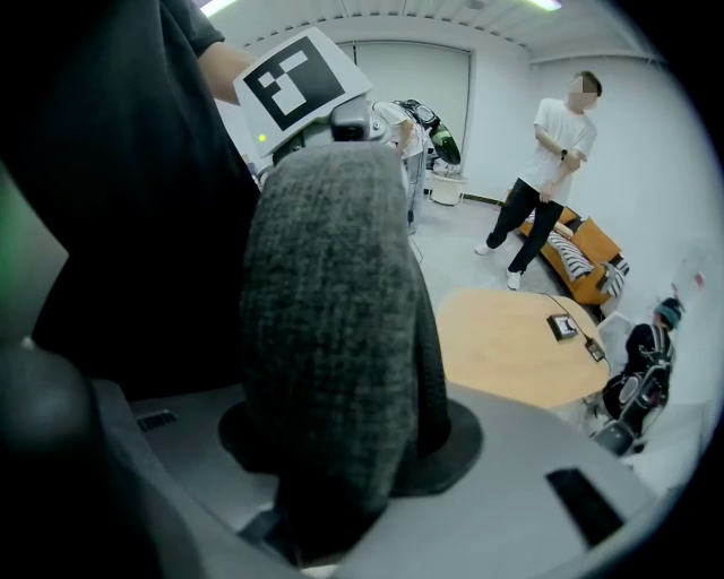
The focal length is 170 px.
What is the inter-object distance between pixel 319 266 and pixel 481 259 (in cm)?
184.0

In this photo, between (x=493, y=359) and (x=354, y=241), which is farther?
(x=493, y=359)

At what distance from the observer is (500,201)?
87.89 inches

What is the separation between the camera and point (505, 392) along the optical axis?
1.190ft

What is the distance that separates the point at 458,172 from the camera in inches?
86.73

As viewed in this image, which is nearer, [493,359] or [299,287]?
[299,287]

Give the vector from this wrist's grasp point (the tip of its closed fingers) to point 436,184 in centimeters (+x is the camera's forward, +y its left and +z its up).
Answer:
(202.7, -111.9, 154.3)

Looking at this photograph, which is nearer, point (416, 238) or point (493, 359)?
point (493, 359)

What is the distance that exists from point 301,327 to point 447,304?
627mm

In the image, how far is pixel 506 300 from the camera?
57.5 cm

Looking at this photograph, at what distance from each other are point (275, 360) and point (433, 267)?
60.00 inches

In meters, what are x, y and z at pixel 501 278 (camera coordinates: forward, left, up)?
(1.255, -1.260, 0.080)

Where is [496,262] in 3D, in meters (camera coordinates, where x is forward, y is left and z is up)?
(1.392, -1.328, 0.241)

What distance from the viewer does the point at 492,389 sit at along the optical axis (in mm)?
376

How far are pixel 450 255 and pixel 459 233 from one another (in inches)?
18.75

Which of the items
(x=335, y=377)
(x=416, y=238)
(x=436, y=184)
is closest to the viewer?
(x=335, y=377)

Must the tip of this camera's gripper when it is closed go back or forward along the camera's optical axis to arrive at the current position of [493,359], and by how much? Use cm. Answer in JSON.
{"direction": "forward", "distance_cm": 32.9}

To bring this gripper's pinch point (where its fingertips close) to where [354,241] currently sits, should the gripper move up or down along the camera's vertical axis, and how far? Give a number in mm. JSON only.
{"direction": "up", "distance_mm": 69}

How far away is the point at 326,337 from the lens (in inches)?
2.12

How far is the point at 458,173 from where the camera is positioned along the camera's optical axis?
87.36 inches

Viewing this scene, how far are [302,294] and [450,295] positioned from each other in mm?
663

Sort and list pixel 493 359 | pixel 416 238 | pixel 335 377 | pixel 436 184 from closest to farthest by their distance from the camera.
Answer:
pixel 335 377, pixel 493 359, pixel 416 238, pixel 436 184

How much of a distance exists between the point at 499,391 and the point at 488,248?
1.616 metres

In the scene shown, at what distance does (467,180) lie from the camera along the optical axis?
2083 mm

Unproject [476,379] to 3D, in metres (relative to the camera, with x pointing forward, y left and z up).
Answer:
(0.402, -0.340, -0.265)

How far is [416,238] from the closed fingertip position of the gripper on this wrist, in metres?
1.813

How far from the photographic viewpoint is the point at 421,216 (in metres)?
2.022
